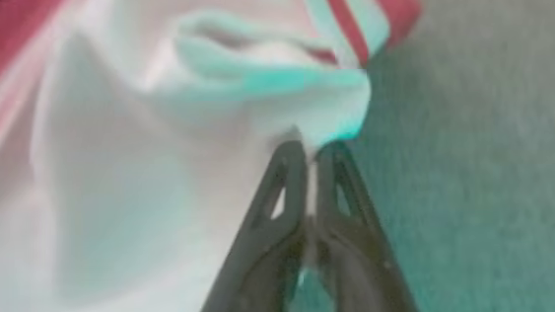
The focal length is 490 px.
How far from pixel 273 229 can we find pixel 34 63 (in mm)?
79

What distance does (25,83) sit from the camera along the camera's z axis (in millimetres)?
122

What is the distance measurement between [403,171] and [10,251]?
4.26 inches

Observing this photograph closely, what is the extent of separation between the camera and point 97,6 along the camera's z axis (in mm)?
99

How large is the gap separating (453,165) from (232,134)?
6.0 centimetres

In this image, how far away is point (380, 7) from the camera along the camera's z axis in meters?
0.104

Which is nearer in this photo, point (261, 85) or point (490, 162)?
point (261, 85)

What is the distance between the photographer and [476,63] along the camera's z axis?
133 millimetres

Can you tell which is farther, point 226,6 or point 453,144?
point 453,144

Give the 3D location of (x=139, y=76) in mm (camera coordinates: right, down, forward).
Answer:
(-28, -16, 101)

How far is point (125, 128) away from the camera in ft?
0.359

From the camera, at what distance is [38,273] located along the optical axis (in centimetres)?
13.4

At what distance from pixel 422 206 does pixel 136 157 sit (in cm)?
7.2

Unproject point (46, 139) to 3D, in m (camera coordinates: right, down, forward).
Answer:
(-0.052, -0.004, 0.113)

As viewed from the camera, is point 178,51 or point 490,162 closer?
point 178,51

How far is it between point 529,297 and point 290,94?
7.5 centimetres

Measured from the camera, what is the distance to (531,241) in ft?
0.383

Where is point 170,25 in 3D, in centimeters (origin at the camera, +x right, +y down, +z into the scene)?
(-2.2, -2.7, 10.1)

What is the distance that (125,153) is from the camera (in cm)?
11.3

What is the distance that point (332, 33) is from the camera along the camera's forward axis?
0.331 ft

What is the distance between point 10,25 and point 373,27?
0.097 meters
